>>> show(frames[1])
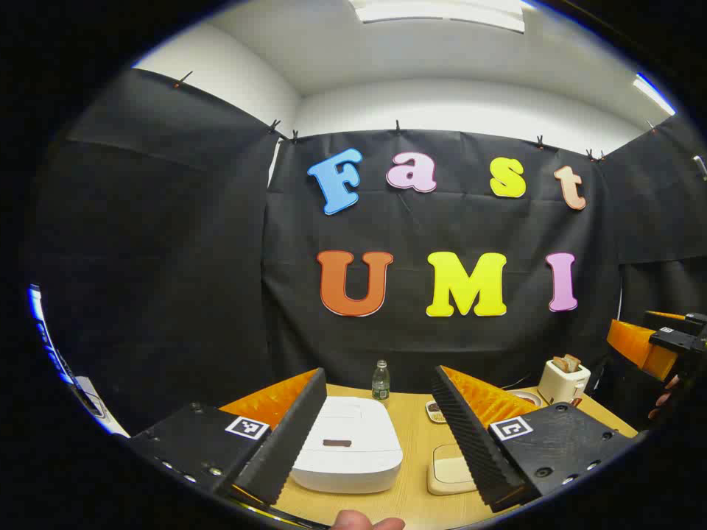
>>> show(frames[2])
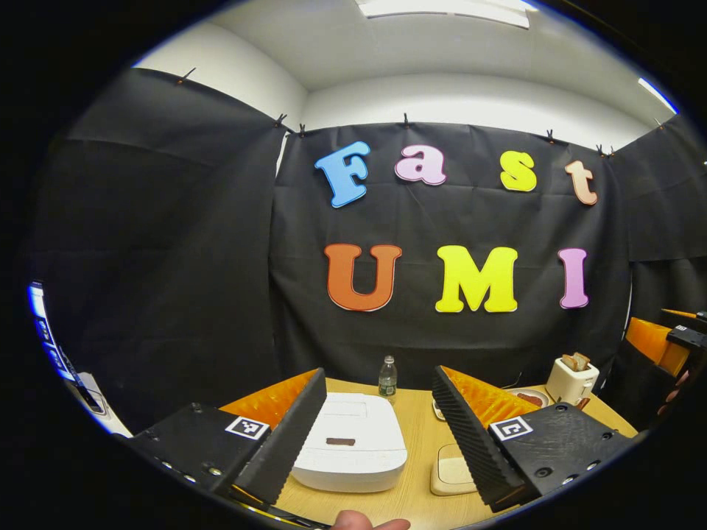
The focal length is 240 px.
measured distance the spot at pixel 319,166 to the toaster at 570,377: 147.0 cm
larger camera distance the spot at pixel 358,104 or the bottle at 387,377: the spot at pixel 358,104
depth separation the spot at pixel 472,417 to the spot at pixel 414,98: 101.4 cm
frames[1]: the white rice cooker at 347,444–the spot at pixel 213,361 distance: 67.5 cm
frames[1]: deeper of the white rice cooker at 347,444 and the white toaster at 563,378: the white toaster
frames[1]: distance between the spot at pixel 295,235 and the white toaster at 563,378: 128.2 cm
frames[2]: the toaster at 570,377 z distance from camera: 42.1 cm
